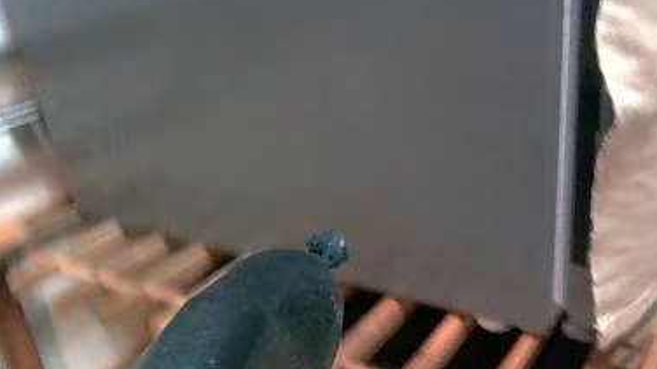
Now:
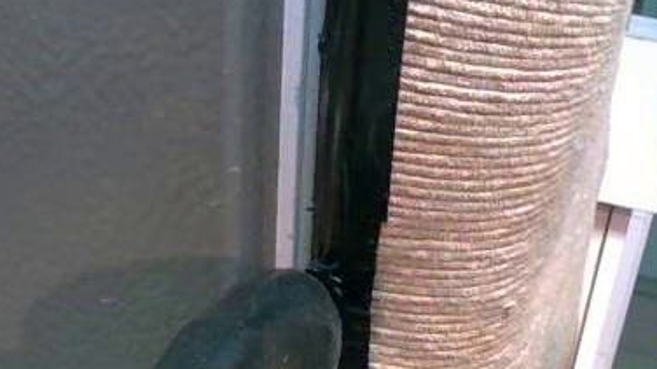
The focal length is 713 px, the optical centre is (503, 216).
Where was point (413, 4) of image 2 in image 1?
out of view
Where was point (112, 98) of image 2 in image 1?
out of view
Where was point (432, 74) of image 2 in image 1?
out of view
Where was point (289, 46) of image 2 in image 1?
out of view
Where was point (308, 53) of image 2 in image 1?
out of view
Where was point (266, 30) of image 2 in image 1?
out of view
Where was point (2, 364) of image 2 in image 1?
out of view
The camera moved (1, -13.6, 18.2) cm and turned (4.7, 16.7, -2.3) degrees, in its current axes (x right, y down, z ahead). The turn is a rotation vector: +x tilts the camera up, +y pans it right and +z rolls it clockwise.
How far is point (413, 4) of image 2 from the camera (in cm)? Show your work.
Same point in image 1: out of view, so can't triangulate
Depth by eye ≈ 9.6 cm
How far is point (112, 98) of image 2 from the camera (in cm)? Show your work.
Same point in image 1: out of view, so can't triangulate
Depth by eye ≈ 10.1 cm
